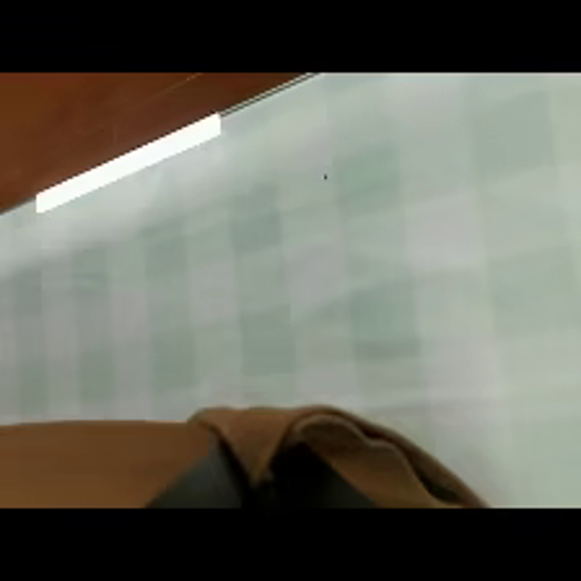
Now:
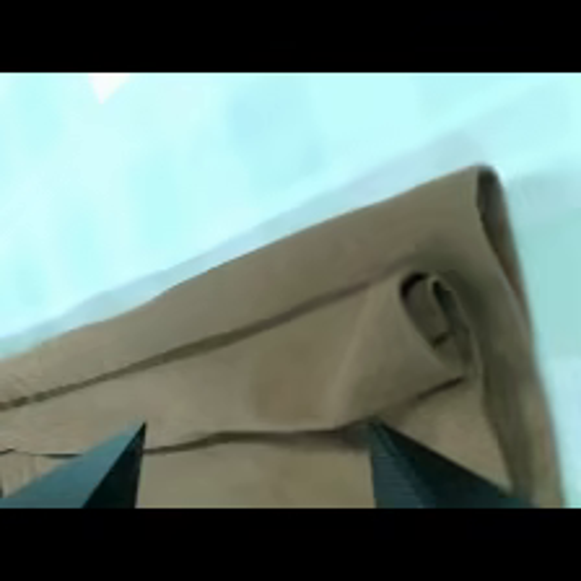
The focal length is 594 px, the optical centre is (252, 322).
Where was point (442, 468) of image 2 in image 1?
on the gripper
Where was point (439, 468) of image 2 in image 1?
on the gripper
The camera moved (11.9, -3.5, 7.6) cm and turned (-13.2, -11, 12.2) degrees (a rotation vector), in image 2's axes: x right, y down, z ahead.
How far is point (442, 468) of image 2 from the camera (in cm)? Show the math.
In image 1: it moves with the camera, so can't triangulate
Depth by eye ~ 15.5 cm
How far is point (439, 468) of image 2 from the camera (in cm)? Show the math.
In image 1: it moves with the camera, so can't triangulate
Depth by eye ~ 15.5 cm
